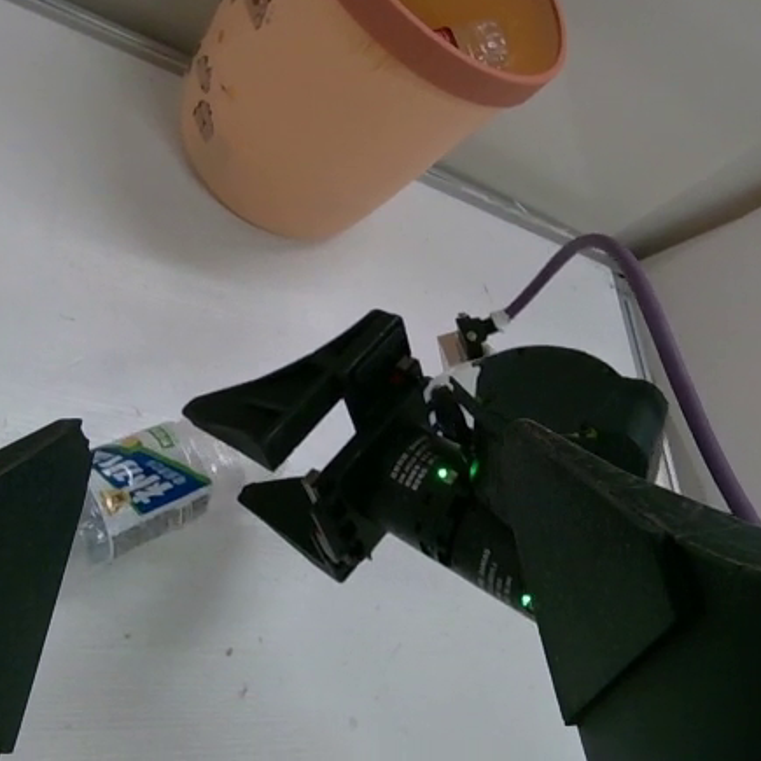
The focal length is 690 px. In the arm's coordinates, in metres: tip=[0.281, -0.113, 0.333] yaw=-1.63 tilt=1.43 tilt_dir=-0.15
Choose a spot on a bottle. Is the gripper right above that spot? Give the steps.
Bottle: pixel (153, 480)
Where the gripper would land: (3, 620)
Gap right in the picture ≈ 0.056 m
Gap up in the picture ≈ 0.073 m
Picture right, in the arm's axes = (cos(yaw), sin(yaw)) = (cos(-1.63), sin(-1.63)) = (-0.059, -0.998)
Picture up, in the arm's axes = (-sin(yaw), cos(yaw)) = (0.998, -0.059)
Move = gap right × picture right + gap up × picture up = 0.056 × (-0.059, -0.998) + 0.073 × (0.998, -0.059) = (0.070, -0.060) m
New position = tip + move = (0.281, -0.113) + (0.070, -0.060) = (0.351, -0.173) m
Distance to move = √(0.070² + (-0.060)²) = 0.092 m
Lined up (within 0.02 m)? 0.092 ≥ 0.02, so no
